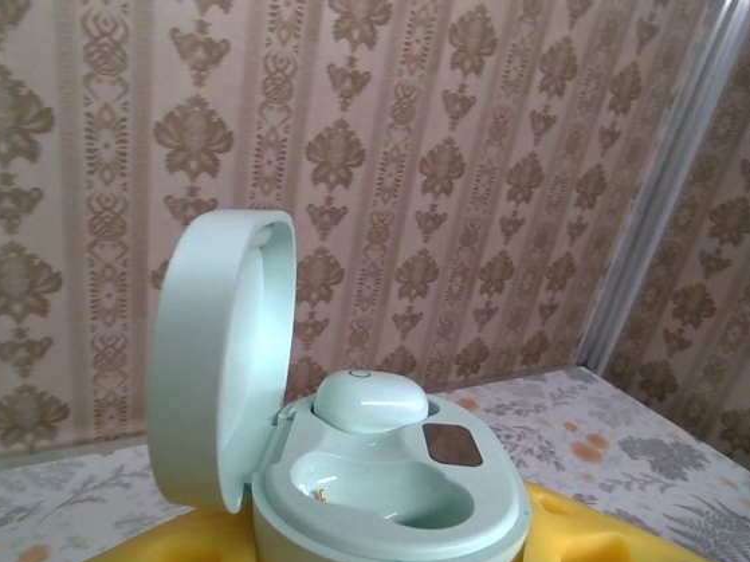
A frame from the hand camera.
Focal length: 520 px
The maximum extent of the pale earbud is roughly 20 millimeters.
The direct distance between the pale earbud @ (360, 401) and the mint-green oval plastic case @ (395, 495) works out to 20 millimeters.
